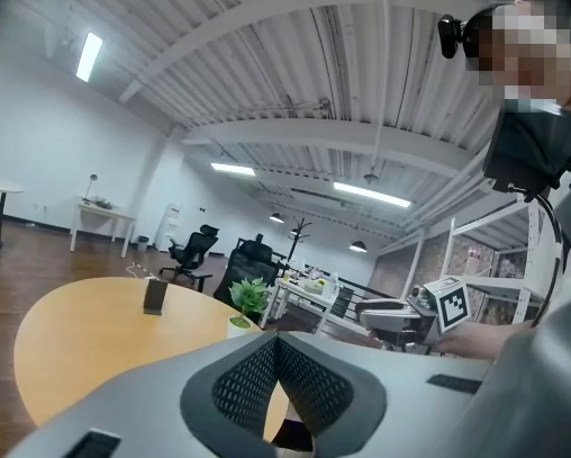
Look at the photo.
Out of the spot at column 244, row 92 and the spot at column 248, row 275, the one further from the camera is the spot at column 244, row 92.
Out of the spot at column 209, row 119 and the spot at column 164, row 200, the one further from the camera is the spot at column 164, row 200.
Out of the spot at column 209, row 223 and the spot at column 333, row 380, the one further from the camera is the spot at column 209, row 223.
